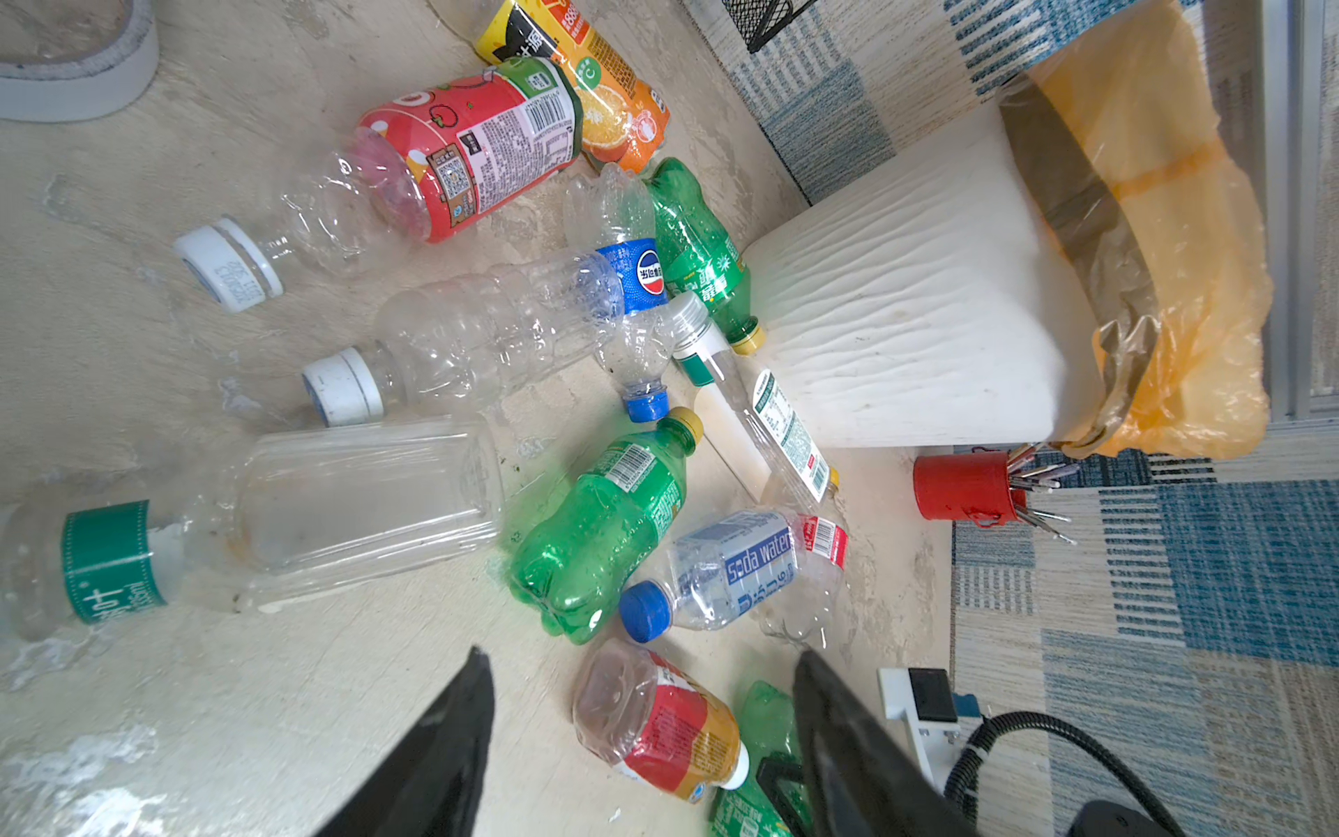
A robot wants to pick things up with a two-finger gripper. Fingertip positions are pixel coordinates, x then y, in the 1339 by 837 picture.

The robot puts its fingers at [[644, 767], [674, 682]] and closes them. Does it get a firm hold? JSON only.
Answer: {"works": false, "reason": "too_narrow"}

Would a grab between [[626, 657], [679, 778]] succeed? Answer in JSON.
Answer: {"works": false, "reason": "too_narrow"}

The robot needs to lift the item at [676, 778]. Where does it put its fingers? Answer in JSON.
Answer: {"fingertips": [[635, 801], [682, 655]]}

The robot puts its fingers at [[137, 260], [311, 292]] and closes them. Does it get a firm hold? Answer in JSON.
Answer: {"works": true}

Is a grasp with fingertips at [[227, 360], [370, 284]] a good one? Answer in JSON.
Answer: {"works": false, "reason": "slips"}

